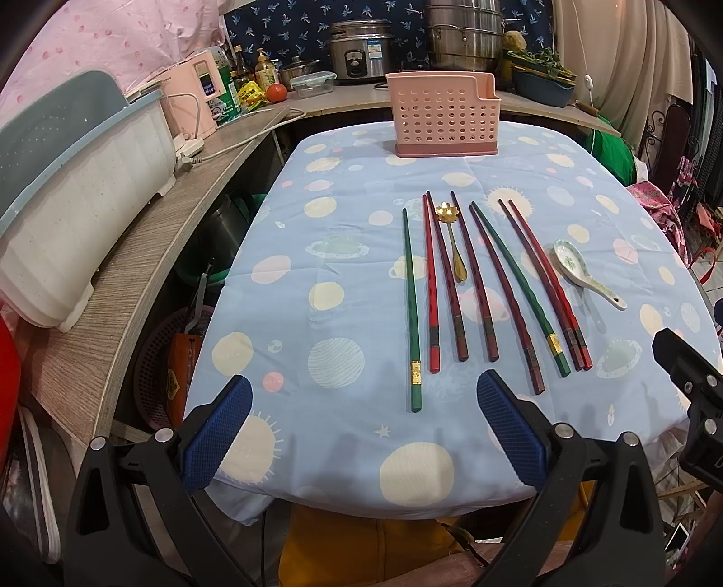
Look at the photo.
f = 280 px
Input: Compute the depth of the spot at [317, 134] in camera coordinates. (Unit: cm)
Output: 58.3 centimetres
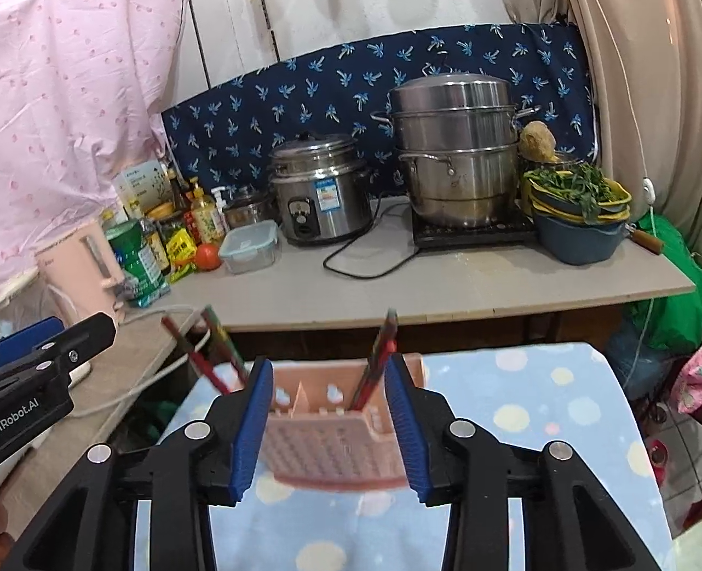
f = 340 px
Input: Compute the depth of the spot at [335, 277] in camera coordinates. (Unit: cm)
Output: 70.9 centimetres
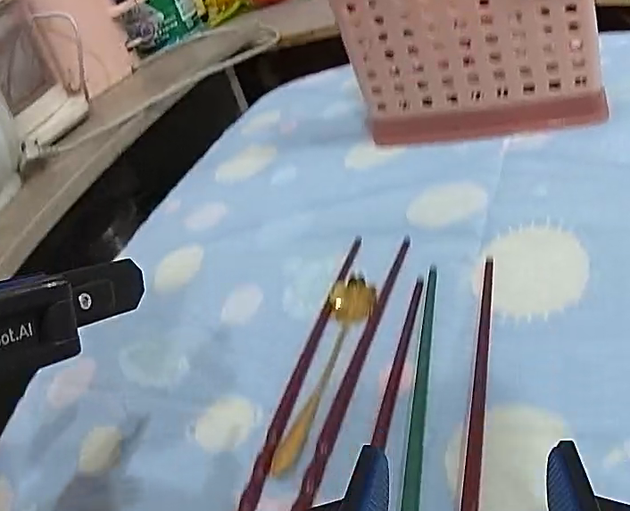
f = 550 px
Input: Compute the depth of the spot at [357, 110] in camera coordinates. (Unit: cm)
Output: 51.5 centimetres
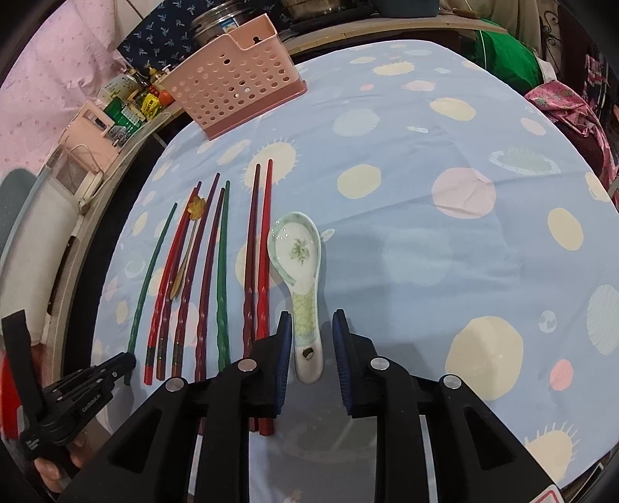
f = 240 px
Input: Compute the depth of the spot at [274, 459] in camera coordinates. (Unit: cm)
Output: 10.7 centimetres
